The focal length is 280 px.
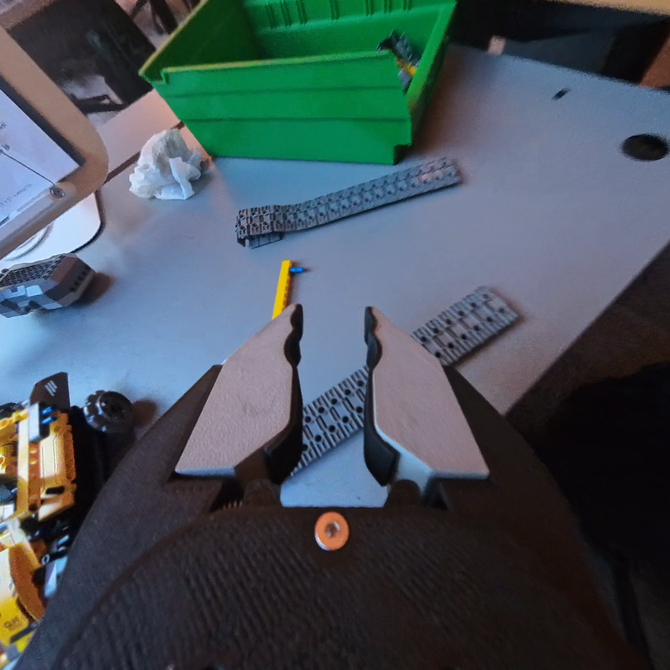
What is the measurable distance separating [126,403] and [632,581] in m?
0.937

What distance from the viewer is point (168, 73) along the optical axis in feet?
0.960

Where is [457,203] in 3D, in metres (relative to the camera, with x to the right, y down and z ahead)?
(0.119, -0.128, 0.273)

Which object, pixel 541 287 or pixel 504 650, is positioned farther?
pixel 541 287

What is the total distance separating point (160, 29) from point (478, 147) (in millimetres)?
3608

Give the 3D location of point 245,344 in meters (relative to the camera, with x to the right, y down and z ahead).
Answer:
(-0.033, 0.004, 0.103)

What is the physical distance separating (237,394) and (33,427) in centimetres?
23.3

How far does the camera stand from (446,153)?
30.1 cm

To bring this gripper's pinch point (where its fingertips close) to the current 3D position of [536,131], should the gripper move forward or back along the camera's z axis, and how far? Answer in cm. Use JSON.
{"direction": "forward", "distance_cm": 13.5}

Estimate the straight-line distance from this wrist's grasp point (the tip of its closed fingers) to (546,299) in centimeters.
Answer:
17.8

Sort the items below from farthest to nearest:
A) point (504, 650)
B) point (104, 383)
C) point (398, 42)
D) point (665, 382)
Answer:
point (665, 382) > point (398, 42) > point (104, 383) > point (504, 650)

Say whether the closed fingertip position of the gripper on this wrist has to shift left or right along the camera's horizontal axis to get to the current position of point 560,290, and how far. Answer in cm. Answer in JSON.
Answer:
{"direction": "right", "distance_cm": 17.6}

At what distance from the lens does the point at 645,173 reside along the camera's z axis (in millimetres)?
242

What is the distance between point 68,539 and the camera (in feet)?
0.615

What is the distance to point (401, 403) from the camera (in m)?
0.080

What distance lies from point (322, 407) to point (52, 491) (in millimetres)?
193

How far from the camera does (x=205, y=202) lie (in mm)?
357

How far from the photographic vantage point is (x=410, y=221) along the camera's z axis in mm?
276

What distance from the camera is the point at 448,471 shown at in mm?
63

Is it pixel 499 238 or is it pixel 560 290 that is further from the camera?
pixel 499 238

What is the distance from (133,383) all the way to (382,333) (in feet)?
0.884

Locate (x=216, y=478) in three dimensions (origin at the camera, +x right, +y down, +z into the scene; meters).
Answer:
(-0.026, 0.032, 0.062)

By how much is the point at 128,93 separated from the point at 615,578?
2820mm

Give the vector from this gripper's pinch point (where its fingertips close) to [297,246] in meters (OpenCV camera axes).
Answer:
(-0.040, -0.078, 0.143)

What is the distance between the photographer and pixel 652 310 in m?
0.815

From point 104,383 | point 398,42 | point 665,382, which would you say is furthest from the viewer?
point 665,382

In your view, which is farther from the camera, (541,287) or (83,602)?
(541,287)
